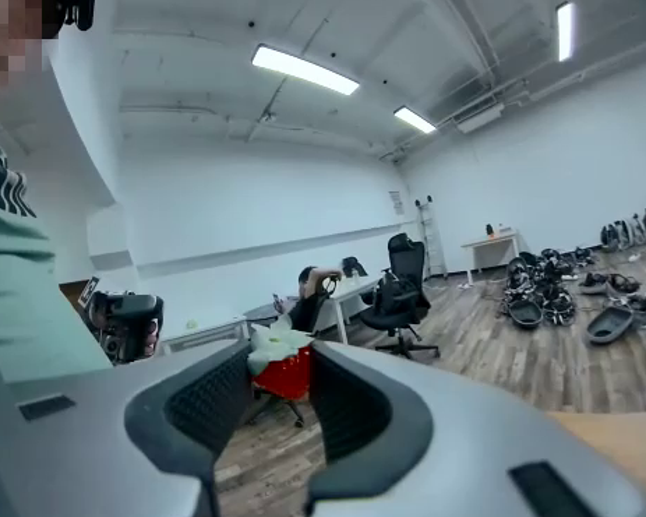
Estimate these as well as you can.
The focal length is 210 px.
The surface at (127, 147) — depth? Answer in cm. approximately 162.8 cm
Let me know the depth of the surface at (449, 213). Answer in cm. approximately 445.9 cm
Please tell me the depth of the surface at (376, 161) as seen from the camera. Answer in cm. approximately 448.1 cm
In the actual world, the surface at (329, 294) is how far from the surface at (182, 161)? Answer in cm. approximately 233.0 cm
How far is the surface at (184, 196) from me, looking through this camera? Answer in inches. approximately 81.0 in
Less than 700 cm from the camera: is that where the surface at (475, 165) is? yes
